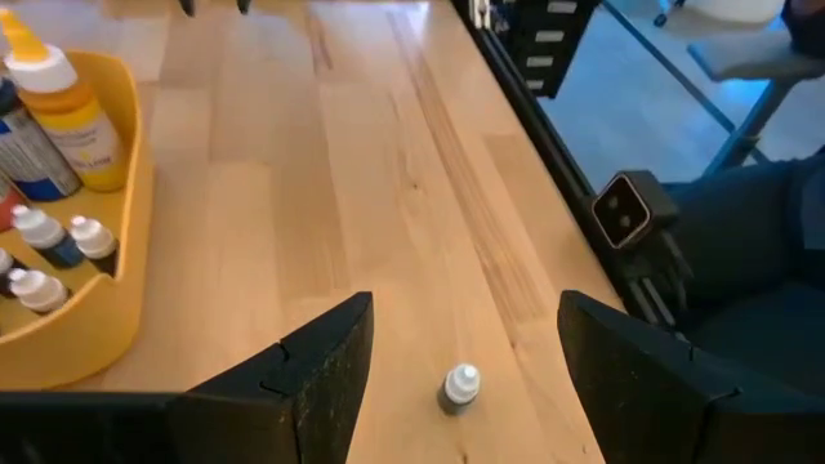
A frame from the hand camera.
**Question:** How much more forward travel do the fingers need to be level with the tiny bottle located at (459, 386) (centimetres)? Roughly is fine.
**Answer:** Approximately 9 centimetres.

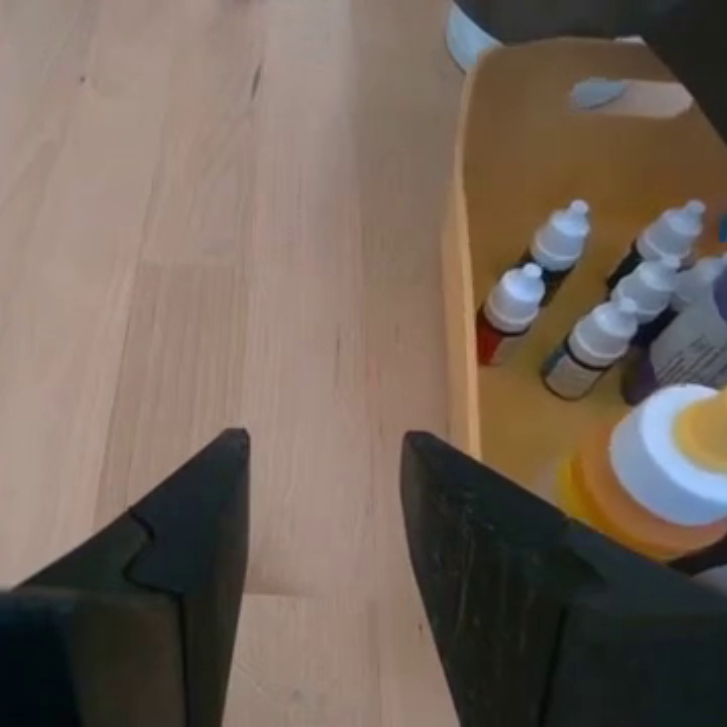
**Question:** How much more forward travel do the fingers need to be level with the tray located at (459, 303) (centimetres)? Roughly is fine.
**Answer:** Approximately 11 centimetres.

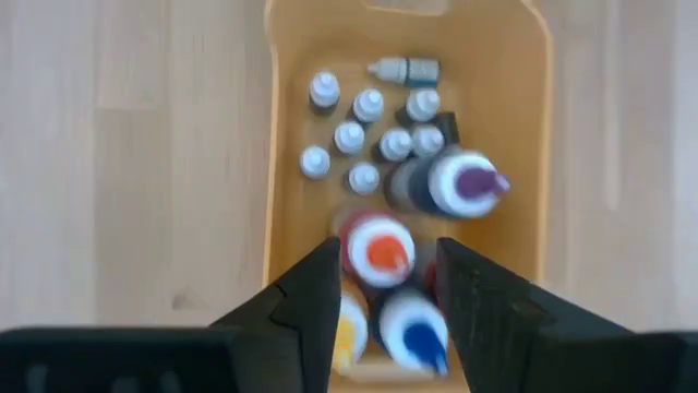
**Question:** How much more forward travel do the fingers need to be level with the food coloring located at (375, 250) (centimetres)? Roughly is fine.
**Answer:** Approximately 4 centimetres.

